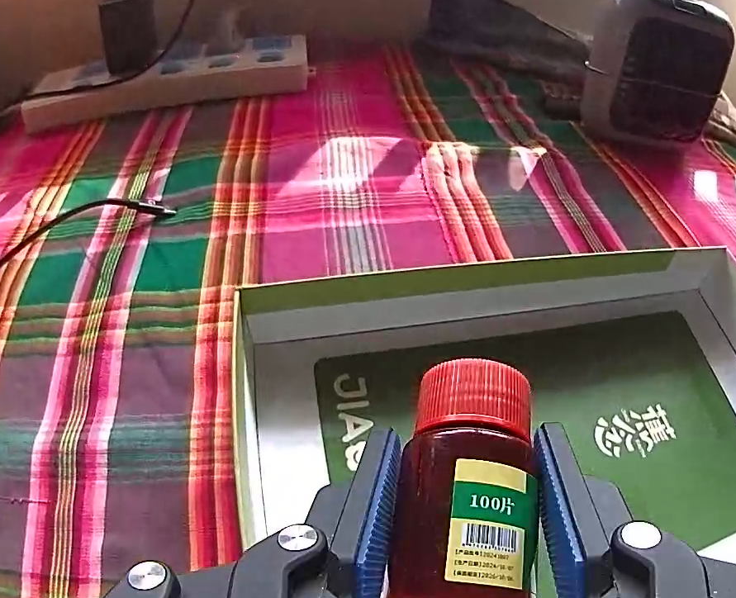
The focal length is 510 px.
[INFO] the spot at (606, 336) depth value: 8.8 in
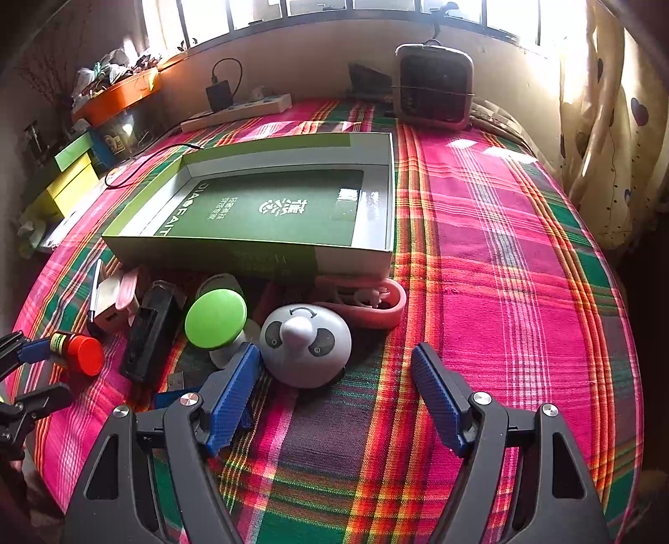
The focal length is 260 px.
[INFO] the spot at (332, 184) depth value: 8.5 in
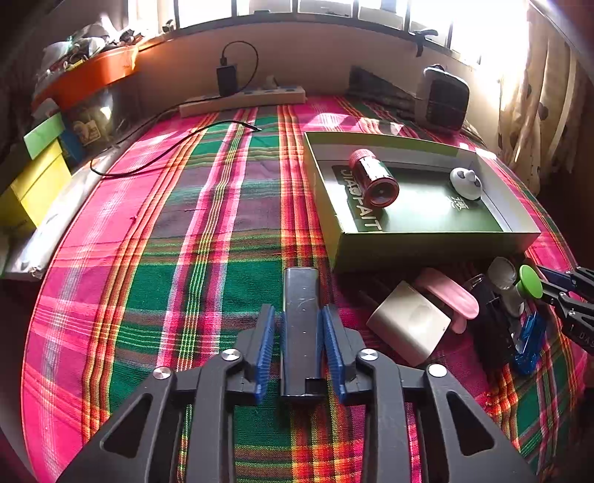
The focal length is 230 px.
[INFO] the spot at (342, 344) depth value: 3.4 in
